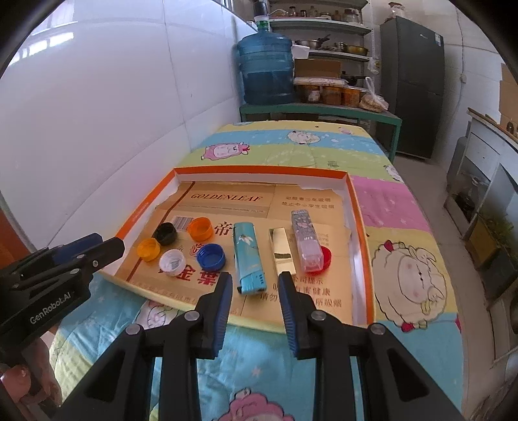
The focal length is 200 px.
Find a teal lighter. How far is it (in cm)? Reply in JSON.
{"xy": [249, 268], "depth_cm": 17.9}
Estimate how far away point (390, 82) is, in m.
1.150
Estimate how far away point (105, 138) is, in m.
0.235
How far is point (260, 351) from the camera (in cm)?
14.4
